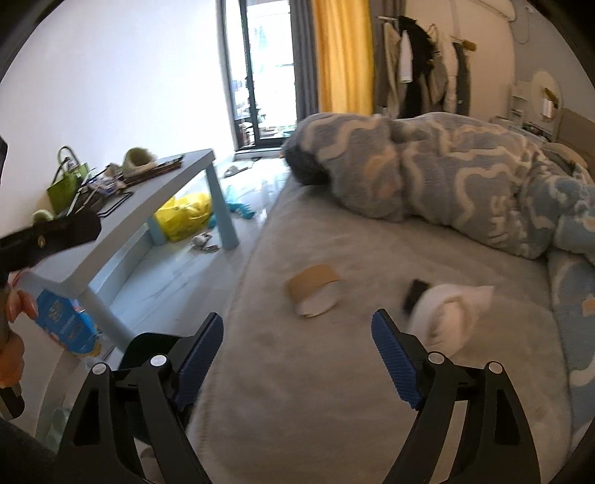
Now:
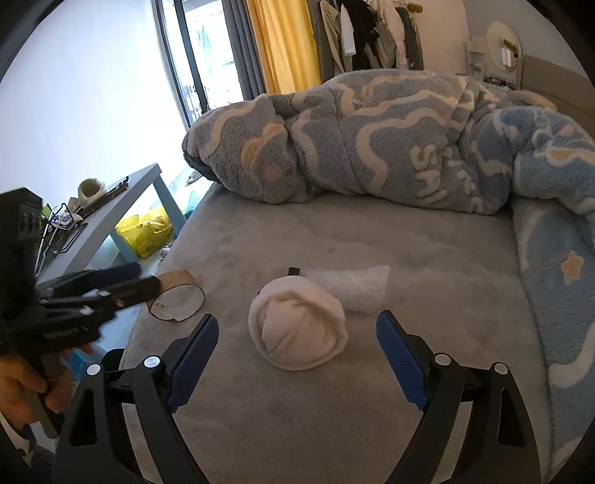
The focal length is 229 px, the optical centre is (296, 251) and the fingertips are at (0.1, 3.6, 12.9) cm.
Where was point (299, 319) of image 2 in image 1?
[458, 319]
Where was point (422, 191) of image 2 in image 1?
[491, 232]
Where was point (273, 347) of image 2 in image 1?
[441, 339]
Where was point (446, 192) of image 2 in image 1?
[507, 236]
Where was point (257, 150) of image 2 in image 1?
[379, 166]
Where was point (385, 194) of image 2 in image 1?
[464, 229]
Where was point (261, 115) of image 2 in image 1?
[384, 135]
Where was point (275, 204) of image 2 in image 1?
[371, 218]
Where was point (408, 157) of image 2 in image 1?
[489, 203]
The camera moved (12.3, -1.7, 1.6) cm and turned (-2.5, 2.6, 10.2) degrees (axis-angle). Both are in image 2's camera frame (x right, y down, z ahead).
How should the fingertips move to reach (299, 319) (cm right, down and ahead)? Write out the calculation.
Same point in image 1: (458, 319)
Lens distortion: too large to triangulate
Estimated depth ≈ 12.5 cm
Right of the camera = (x − centre x) × depth ÷ focal length = (299 − 296) × 12.5 ÷ 229 = 0.2 cm
Down from the camera = (y − centre y) × depth ÷ focal length = (319 − 251) × 12.5 ÷ 229 = 3.7 cm
Offset = (right, down, depth) − fingertips = (0.2, 3.7, 12.5) − (0.1, 3.6, 12.9) = (0.1, 0.1, -0.4) cm
Between the fingers? yes
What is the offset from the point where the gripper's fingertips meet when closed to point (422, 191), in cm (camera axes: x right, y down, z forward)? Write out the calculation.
Same point in image 1: (491, 232)
Lens distortion: too large to triangulate
Estimated depth ≈ 25.7 cm
Right of the camera ≈ 16.2 cm
Down from the camera ≈ -7.6 cm
Offset = (right, down, depth) − fingertips = (16.2, -7.6, 25.7) − (0.1, 3.6, 12.9) = (16.1, -11.2, 12.8) cm
Between the fingers? no
